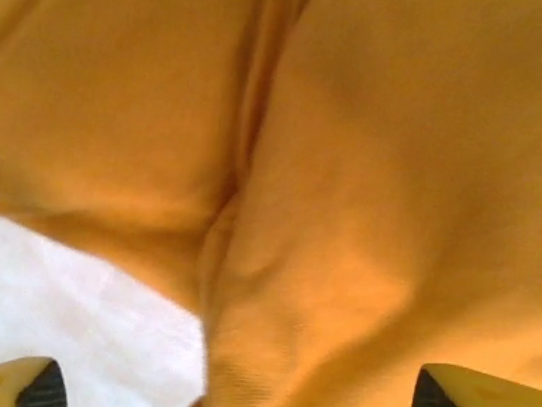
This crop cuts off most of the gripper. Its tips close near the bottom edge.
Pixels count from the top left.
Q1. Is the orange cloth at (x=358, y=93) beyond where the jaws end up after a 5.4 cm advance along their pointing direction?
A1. no

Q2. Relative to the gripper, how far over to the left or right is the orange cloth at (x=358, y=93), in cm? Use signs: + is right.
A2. +2.1

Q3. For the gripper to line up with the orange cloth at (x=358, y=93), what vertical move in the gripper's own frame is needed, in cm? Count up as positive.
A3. +4.3

